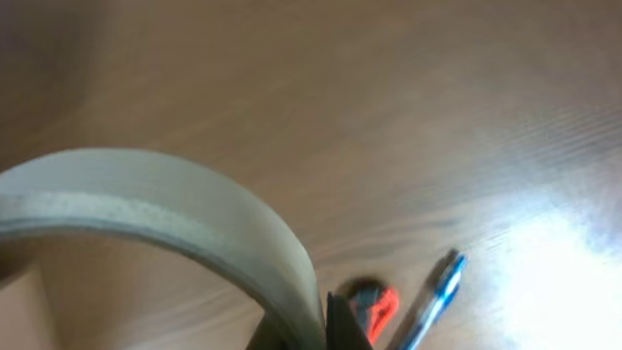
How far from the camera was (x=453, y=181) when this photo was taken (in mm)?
280

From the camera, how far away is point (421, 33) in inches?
10.24

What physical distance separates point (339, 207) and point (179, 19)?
0.168 meters

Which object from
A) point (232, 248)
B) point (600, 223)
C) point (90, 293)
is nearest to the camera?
point (232, 248)

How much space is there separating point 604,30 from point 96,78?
34.0 centimetres

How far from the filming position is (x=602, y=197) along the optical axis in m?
0.279

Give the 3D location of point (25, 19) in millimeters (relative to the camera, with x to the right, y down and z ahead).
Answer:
(-193, -105, 266)

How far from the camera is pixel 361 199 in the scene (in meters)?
0.284

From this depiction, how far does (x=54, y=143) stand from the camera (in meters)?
0.283

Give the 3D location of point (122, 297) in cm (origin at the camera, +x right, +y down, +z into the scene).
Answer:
(-14.4, 9.4, 30.7)

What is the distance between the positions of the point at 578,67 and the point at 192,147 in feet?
0.874

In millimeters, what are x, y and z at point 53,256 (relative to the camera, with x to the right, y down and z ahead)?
(-194, 62, 301)

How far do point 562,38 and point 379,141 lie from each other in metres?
0.136

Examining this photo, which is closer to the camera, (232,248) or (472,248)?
(232,248)

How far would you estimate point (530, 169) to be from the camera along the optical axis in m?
0.277

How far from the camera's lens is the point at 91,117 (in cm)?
27.9

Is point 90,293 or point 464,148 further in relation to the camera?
point 90,293

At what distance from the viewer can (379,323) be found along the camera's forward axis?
0.301 meters

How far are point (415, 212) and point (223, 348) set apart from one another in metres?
0.181

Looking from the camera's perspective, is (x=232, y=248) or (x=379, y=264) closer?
(x=232, y=248)

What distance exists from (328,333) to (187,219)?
0.111ft

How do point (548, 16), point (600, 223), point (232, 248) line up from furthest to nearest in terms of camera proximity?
1. point (600, 223)
2. point (548, 16)
3. point (232, 248)

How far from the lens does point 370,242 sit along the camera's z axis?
0.291 m
